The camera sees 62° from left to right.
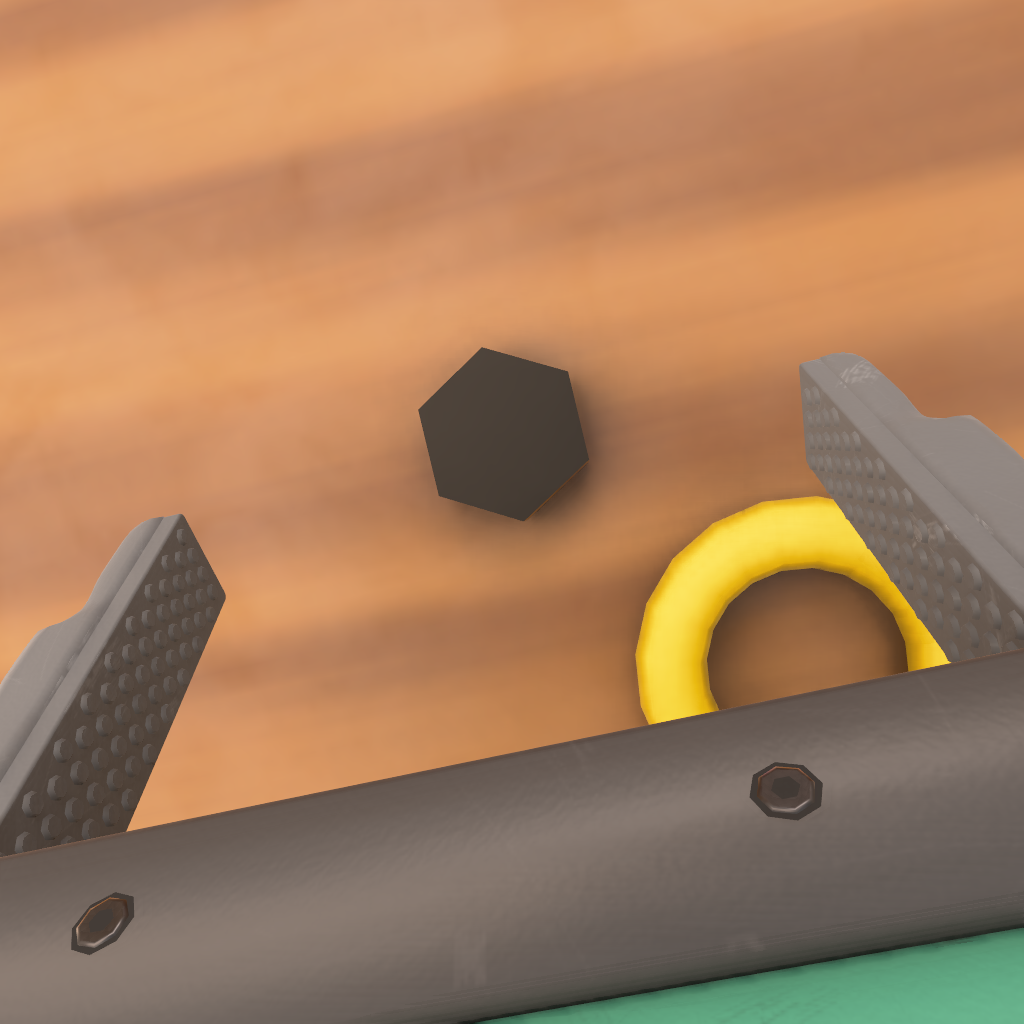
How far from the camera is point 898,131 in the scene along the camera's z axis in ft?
0.627

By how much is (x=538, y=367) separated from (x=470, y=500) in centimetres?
3.3

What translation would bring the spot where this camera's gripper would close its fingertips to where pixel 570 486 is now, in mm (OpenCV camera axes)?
(17, -2, 48)

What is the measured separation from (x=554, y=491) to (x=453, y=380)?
0.110 feet

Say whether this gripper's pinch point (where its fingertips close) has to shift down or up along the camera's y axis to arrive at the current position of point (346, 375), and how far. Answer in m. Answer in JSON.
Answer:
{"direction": "up", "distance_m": 0.029}

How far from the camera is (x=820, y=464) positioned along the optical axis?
0.141 meters

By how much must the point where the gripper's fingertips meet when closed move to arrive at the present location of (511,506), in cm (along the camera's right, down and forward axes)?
(0.3, 0.3, 3.6)

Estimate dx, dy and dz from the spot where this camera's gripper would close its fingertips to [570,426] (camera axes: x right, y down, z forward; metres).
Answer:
(0.016, -0.014, 0.034)

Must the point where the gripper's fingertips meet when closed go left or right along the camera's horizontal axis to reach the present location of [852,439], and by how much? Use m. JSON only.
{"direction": "right", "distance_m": 0.052}

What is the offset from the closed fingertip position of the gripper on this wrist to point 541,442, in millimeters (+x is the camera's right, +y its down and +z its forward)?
(10, -11, 35)

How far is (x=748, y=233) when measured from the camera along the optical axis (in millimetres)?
195

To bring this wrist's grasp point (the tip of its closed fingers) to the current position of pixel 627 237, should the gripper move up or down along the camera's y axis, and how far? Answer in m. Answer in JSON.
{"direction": "up", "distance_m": 0.060}

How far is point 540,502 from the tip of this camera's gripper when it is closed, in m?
0.037

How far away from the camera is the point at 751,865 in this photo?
0.053 meters

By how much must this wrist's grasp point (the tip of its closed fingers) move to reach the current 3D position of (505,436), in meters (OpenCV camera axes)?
(0.002, -0.012, 0.036)

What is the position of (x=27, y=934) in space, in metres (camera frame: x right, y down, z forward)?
(-0.036, 0.032, 0.063)

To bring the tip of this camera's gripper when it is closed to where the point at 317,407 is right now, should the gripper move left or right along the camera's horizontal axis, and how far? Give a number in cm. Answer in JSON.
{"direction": "left", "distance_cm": 4.4}

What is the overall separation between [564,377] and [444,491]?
0.037 metres

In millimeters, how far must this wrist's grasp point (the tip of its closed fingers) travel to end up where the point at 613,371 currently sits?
61

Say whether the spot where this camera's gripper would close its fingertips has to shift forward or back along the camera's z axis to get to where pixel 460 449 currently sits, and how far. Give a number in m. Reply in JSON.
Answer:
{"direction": "forward", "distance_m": 0.037}
